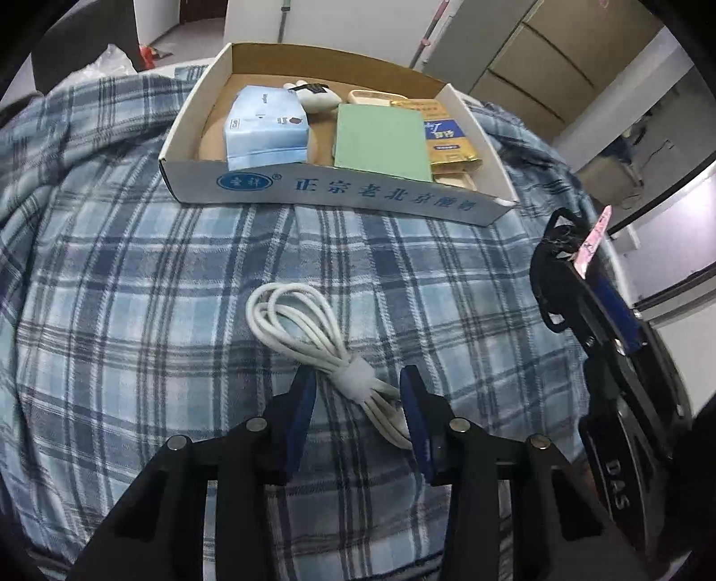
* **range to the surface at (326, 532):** 10 cm
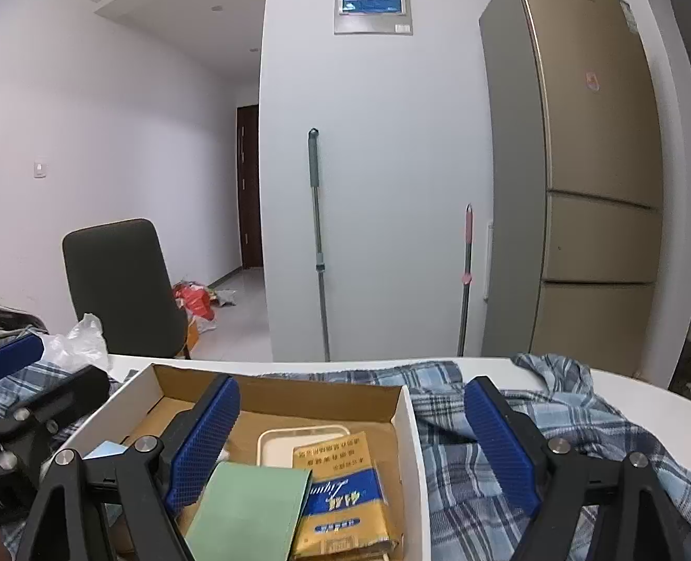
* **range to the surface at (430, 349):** 137 cm
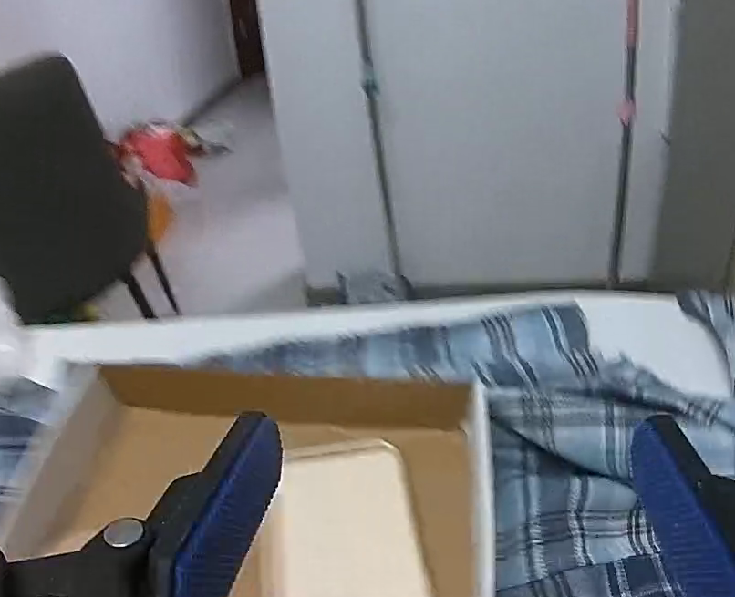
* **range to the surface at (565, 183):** 129 cm
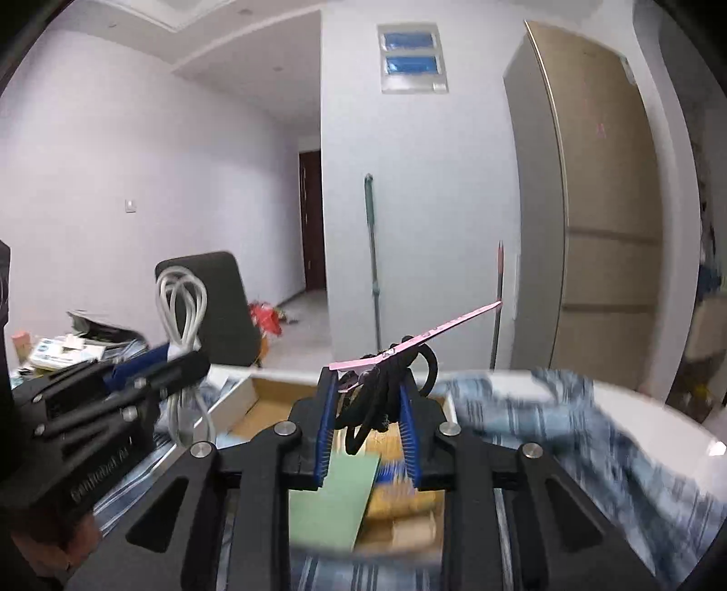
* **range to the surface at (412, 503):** 16 cm
